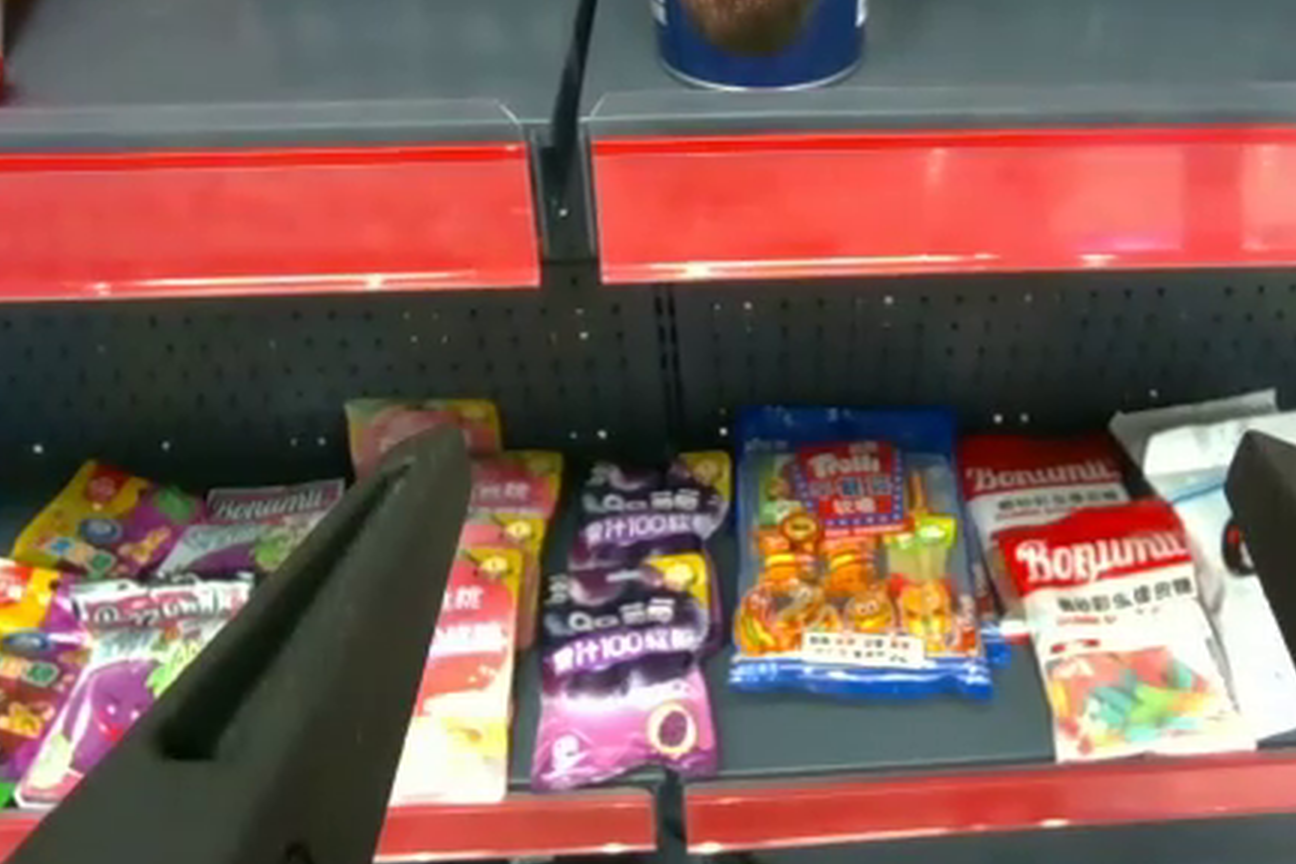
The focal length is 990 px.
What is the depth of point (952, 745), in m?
0.588
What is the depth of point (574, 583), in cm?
65.2
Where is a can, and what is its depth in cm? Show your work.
Position in the image: (760, 10)
Opposite edges: (655, 19), (865, 19)
Apparent size = 865 − 655 = 210 px
Actual size ≈ 6.1 cm
Depth = focal length × actual size / apparent size = 990 × 6.1 / 210 = 28.8 cm
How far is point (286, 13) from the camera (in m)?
0.327
